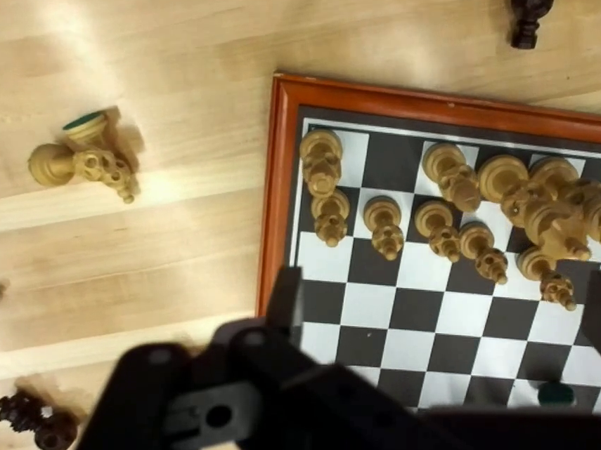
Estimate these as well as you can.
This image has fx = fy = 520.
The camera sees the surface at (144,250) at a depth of 42 centimetres.
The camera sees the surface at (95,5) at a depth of 36 centimetres.
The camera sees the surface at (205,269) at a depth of 42 centimetres.
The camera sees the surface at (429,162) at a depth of 36 centimetres.
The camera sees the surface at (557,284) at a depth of 34 centimetres.
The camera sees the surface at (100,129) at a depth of 37 centimetres.
